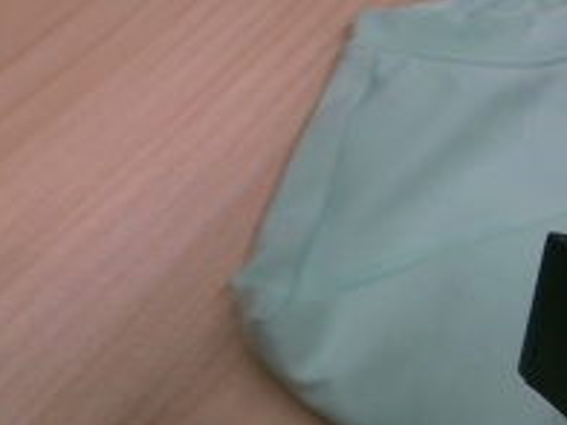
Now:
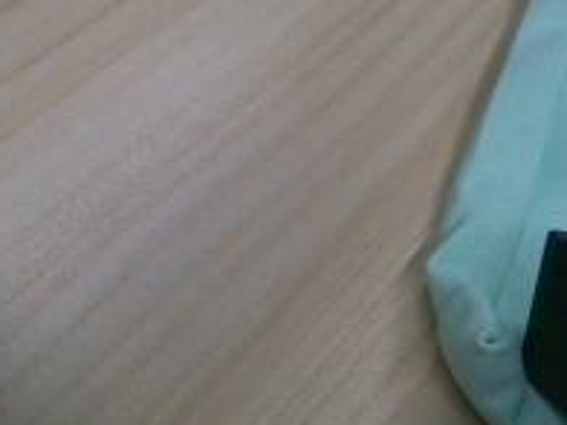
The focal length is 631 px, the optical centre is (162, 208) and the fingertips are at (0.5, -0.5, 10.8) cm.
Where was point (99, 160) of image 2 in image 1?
[10, 219]
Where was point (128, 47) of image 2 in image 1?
[34, 131]
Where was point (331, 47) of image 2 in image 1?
[185, 118]
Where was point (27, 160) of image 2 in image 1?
out of view
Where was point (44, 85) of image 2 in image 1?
out of view
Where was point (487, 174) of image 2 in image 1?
[284, 213]
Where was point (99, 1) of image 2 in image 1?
[14, 96]
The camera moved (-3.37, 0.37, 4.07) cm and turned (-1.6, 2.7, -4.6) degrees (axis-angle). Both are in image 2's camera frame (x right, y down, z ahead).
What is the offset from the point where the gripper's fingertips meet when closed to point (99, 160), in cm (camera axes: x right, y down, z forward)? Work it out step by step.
Same point in image 1: (10, 219)
Lens distortion: small
With the camera's turn undone = (10, 219) rotated by (1.6, -2.7, 4.6) degrees = (-22, 188)
Parallax in x = -22 − 99 = -121 px
Pixels from centre = -22 − 162 = -184 px
Depth = (focal length × move right − pixels from centre × move ahead) / parallax = (631 × (-3.37) − (-184) × 4.07) / (-121) = (-2126.47 − (-748.88)) / (-121) = -1377.59 / (-121) = 11.4 cm
Right of the camera = (x − centre x) × depth / focal length = (99 − 162) × 11.4 / 631 = -1.1 cm
Down from the camera = (y − centre y) × depth / focal length = (160 − 208) × 11.4 / 631 = -0.9 cm
Offset = (right, down, depth) − fingertips = (-1.1, -0.9, 11.4) − (0.5, -0.5, 10.8) = (-1.6, -0.4, 0.6) cm
Is that point where the fingertips would close? maybe
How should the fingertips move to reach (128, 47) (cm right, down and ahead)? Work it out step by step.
Same point in image 1: (34, 131)
Lens distortion: small
With the camera's turn undone = (34, 131) rotated by (1.6, -2.7, 4.6) degrees = (10, 101)
Parallax in x = 10 − 128 = -118 px
Pixels from centre = 10 − 162 = -152 px
Depth = (focal length × move right − pixels from centre × move ahead) / parallax = (631 × (-3.37) − (-152) × 4.07) / (-118) = (-2126.47 − (-618.64)) / (-118) = -1507.83 / (-118) = 12.8 cm
Right of the camera = (x − centre x) × depth / focal length = (128 − 162) × 12.8 / 631 = -0.7 cm
Down from the camera = (y − centre y) × depth / focal length = (47 − 208) × 12.8 / 631 = -3.3 cm
Offset = (right, down, depth) − fingertips = (-0.7, -3.3, 12.8) − (0.5, -0.5, 10.8) = (-1.2, -2.8, 2.0) cm
Is that point where the fingertips would close? no
